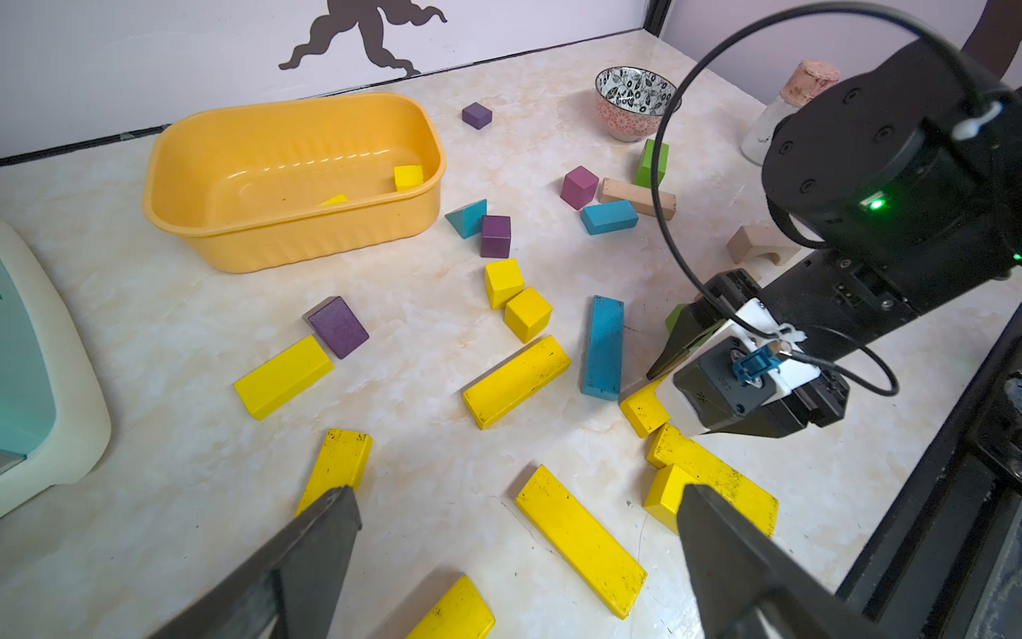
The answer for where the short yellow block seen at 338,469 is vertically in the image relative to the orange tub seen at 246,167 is down.
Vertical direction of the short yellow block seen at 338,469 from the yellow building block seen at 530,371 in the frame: down
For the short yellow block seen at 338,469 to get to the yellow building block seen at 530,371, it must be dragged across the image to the right.
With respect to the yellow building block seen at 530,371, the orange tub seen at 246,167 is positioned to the left in the frame.
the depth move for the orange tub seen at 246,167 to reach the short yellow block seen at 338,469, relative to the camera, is closer
